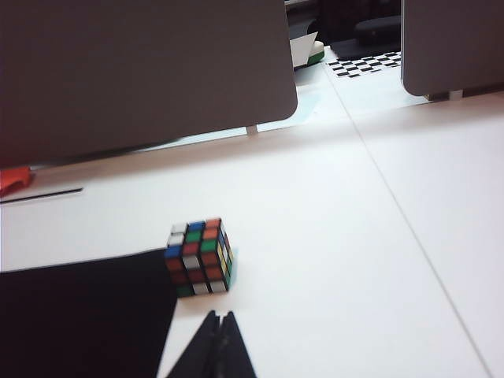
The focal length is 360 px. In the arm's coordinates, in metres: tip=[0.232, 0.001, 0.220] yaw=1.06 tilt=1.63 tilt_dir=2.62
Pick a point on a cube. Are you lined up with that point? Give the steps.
Cube: pixel (198, 257)
Spot straight below the gripper: below the image
Gap right in the image: about -0.080 m
Gap up in the image: about 0.215 m
Image right, in the arm's axes = (cos(yaw), sin(yaw)) = (cos(1.06), sin(1.06)) = (0.489, 0.872)
Image up, in the arm's axes = (-sin(yaw), cos(yaw)) = (-0.872, 0.489)
Move = gap right * image right + gap up * image up = -0.080 * (0.489, 0.872) + 0.215 * (-0.872, 0.489) = (-0.227, 0.035) m
Goal = tip + move = (0.232, 0.001) + (-0.227, 0.035) = (0.005, 0.036) m
Length of the move = sqrt((-0.227)^2 + 0.035^2) = 0.230 m
Lined up (within 0.02 m)? 0.230 >= 0.02, so no
